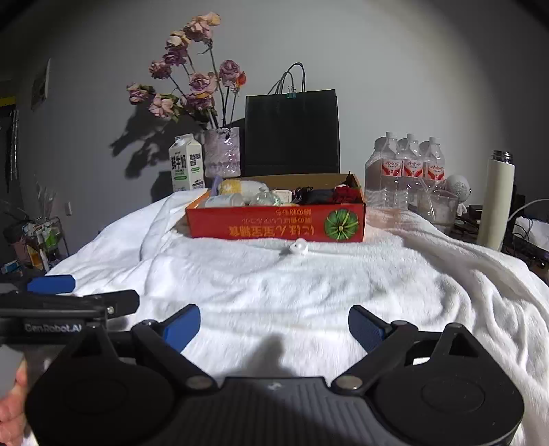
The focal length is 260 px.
The camera is separated from point (281, 171) by 0.65m.
The camera is separated from point (242, 213) by 0.43m.
The camera is separated from point (107, 342) by 0.07m.
The camera is separated from point (232, 171) by 0.69m.
The camera is separated from point (158, 150) by 0.87m.
The camera is separated from point (470, 286) by 0.24m.
Point (331, 171) lies at roughly 0.60m from the camera.
As the crow flies, point (242, 213) to point (232, 171) is 0.31m.
